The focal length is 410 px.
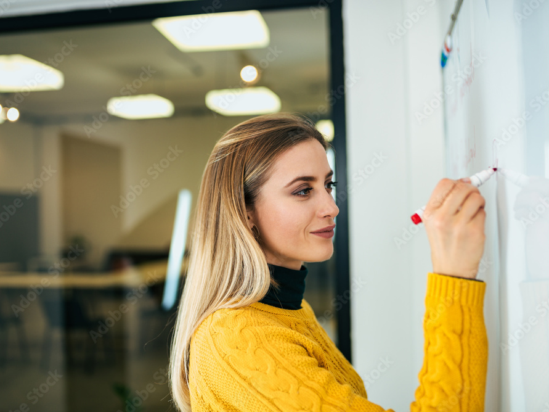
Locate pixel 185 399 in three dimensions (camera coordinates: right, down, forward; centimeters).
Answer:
(-24, 51, 111)

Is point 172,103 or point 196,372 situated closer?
point 196,372

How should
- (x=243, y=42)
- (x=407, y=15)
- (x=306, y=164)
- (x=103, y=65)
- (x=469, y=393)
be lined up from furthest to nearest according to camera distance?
1. (x=103, y=65)
2. (x=243, y=42)
3. (x=407, y=15)
4. (x=306, y=164)
5. (x=469, y=393)

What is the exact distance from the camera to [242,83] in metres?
3.10

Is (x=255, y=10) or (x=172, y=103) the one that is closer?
(x=255, y=10)

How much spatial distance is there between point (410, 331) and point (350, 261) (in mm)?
367

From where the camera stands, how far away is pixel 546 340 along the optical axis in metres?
0.61

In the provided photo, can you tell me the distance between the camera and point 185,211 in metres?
4.05

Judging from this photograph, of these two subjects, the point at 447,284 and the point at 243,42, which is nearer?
the point at 447,284

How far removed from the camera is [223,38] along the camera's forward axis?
275 centimetres

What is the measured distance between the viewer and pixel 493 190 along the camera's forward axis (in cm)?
82

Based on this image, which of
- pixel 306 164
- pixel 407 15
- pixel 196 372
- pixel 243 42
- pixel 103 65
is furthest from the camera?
pixel 103 65

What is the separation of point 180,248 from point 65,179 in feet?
4.19

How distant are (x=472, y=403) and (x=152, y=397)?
10.4 feet

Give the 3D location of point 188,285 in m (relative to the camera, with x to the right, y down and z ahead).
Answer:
(-0.22, 0.21, 1.09)

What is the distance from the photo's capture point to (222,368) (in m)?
0.82

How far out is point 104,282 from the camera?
393cm

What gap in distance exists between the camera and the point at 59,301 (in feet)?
9.89

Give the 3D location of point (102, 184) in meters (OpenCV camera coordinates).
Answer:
(-1.76, -0.22, 4.27)

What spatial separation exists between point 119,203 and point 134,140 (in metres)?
0.95

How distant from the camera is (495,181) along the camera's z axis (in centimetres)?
80

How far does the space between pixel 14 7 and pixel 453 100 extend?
2.07m

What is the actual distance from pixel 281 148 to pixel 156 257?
12.0 feet
